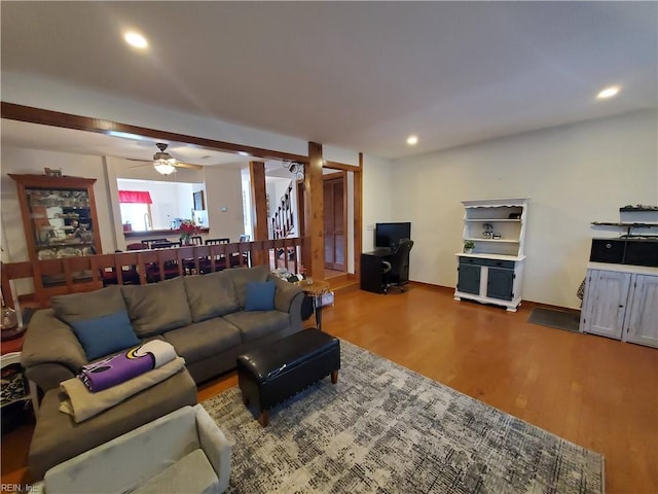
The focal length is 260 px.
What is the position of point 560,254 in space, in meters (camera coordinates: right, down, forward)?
(3.37, 0.11, 3.81)

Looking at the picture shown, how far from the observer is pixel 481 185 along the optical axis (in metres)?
4.50

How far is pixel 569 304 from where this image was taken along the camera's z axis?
3.83m

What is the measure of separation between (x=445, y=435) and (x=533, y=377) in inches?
49.3

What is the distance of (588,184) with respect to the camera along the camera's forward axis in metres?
3.54

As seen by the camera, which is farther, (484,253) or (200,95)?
(484,253)

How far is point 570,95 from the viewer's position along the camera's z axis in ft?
8.77

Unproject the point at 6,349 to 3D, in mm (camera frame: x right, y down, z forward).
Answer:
(-2411, 765, 1961)

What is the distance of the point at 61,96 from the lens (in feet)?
7.59

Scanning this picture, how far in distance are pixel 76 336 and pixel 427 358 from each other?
3119 mm

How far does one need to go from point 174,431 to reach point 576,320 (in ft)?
15.4

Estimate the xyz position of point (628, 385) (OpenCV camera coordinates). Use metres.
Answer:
(2.62, 1.21, 2.29)

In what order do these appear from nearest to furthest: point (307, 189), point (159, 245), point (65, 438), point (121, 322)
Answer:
point (65, 438)
point (121, 322)
point (307, 189)
point (159, 245)

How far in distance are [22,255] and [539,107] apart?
8051mm

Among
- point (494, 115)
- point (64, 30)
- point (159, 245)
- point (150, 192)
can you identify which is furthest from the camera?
point (150, 192)

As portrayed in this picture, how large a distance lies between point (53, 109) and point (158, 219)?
7.03 metres

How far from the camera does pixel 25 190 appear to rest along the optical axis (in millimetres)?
4375

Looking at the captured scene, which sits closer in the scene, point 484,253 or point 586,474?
point 586,474

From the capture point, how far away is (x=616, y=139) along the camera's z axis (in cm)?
332

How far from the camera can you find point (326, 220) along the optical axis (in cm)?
616

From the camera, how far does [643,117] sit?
314 cm

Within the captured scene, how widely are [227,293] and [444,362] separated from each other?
2.43m
